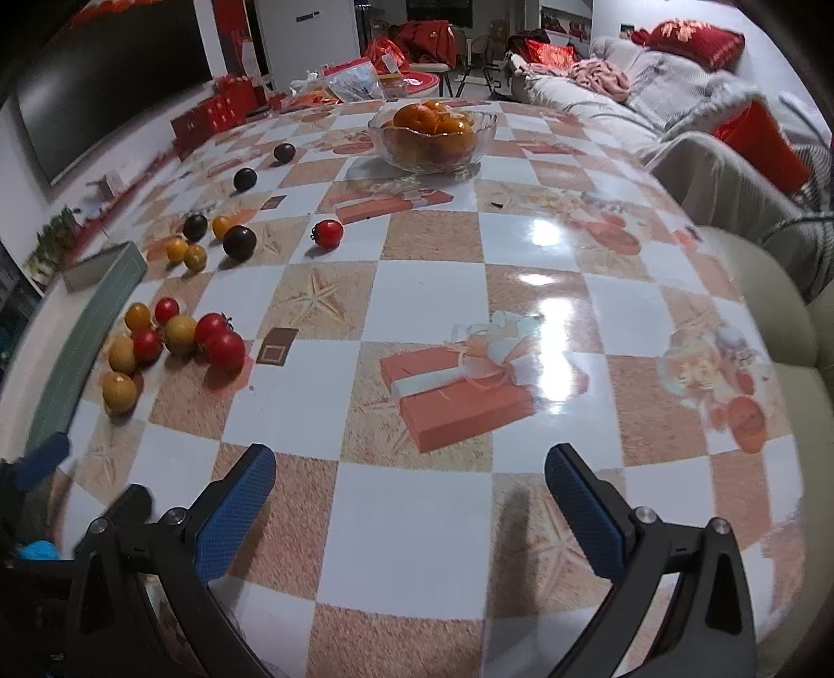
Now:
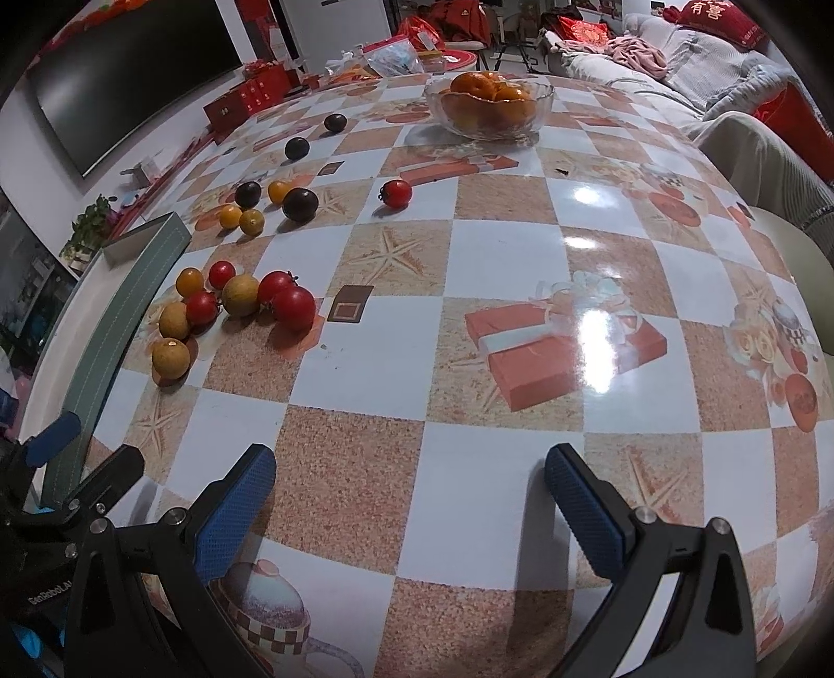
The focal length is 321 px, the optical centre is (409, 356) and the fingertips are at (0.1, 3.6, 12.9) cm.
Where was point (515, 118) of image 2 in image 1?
[454, 151]
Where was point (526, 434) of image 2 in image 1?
[433, 475]
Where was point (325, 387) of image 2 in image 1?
[253, 427]
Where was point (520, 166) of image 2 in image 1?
[454, 200]
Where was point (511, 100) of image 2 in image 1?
[449, 133]
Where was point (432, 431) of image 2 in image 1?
[345, 470]
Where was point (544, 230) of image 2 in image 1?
[468, 269]
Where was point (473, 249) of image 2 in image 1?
[394, 291]
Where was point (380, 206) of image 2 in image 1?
[312, 246]
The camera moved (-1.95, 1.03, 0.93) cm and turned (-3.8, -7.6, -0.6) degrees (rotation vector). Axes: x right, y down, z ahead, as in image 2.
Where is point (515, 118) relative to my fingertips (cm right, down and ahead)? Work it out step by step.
Same point in image 1: (454, 151)
Lens distortion: too large to triangulate
Depth by eye ≈ 20.1 cm
Right of the camera ≈ 8.8 cm
Down from the camera ≈ -19.8 cm
From the fingertips = (right, down, depth) - fingertips = (8.8, -19.8, 20.1) - (0.1, 3.6, 12.9) = (8.7, -23.4, 7.2) cm
Between the fingers? no
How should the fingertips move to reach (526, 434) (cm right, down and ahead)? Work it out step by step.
Same point in image 1: (433, 475)
Lens distortion: too large to triangulate
Depth by eye ≈ 11.7 cm
Right of the camera ≈ 4.6 cm
Down from the camera ≈ 3.0 cm
From the fingertips = (right, down, depth) - fingertips = (4.6, 3.0, 11.7) - (0.1, 3.6, 12.9) = (4.5, -0.6, -1.2) cm
Between the fingers? maybe
